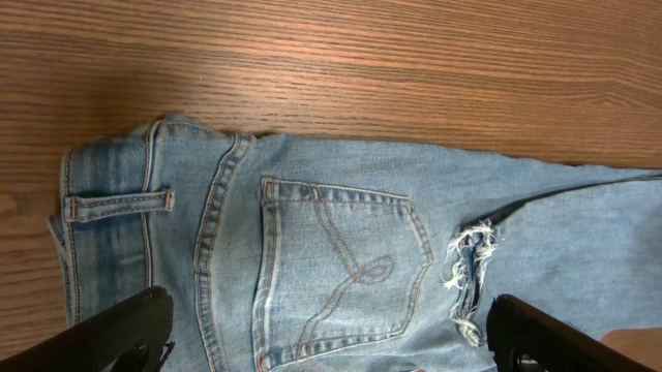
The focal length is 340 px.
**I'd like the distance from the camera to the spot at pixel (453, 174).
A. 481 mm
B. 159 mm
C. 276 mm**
C.

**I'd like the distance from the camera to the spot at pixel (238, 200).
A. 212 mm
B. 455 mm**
A.

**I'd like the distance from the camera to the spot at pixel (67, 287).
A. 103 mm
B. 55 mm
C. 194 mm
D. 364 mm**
C.

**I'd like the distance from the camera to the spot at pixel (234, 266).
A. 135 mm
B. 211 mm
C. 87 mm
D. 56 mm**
B.

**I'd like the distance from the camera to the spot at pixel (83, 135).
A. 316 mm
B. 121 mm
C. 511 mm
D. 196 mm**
D.

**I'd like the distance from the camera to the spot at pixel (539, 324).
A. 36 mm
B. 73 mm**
B.

